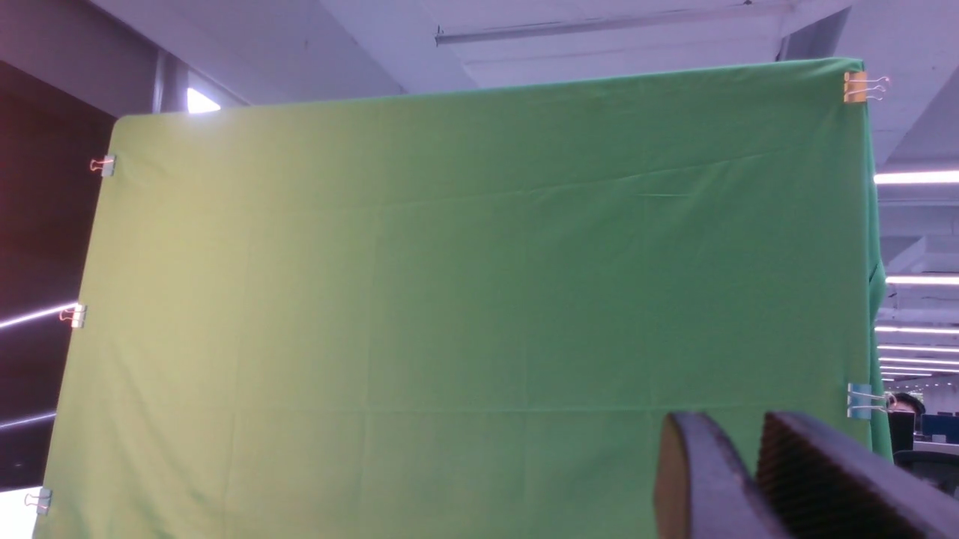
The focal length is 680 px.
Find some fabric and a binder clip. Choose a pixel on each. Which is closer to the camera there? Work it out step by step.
Fabric: at (421, 287), depth ≈ 78.5 cm
Binder clip: at (857, 88), depth ≈ 68.1 cm
Comparison: 68.1 < 78.5
Closer: binder clip
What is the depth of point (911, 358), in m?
5.850
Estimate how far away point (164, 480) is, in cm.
84.0
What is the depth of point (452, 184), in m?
0.794
